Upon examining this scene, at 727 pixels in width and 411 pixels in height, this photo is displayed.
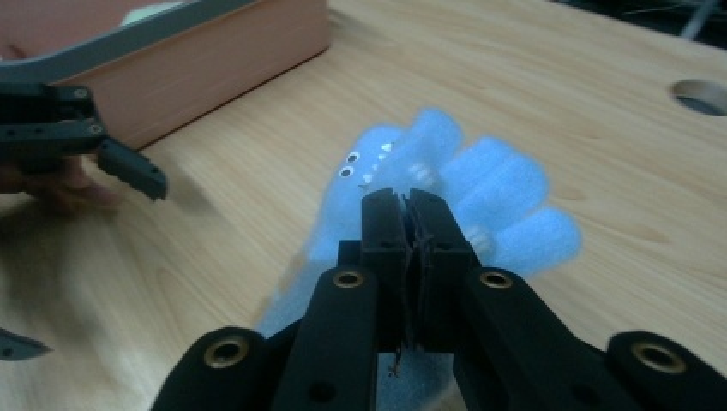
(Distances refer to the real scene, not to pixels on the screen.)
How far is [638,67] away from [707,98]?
0.058m

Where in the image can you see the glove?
[479, 187]

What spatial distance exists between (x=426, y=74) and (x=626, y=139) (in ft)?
0.554

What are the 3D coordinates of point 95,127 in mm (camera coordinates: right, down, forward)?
(-145, -42, 200)

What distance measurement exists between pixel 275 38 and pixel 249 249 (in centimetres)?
19.3

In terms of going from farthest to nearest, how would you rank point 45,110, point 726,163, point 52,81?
point 726,163
point 52,81
point 45,110

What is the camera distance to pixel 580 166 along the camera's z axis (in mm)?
261

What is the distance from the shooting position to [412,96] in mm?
321

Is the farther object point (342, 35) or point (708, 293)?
point (342, 35)

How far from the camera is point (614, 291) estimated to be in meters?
0.202

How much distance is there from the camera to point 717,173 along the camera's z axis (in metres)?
0.251

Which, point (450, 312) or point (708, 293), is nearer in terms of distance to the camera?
point (450, 312)

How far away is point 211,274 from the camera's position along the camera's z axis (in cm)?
22.2

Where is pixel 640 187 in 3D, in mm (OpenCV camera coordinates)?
(185, -12, 247)

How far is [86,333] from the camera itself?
20.3 cm

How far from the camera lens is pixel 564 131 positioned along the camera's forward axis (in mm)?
285

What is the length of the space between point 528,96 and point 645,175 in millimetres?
107

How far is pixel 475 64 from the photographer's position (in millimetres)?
347
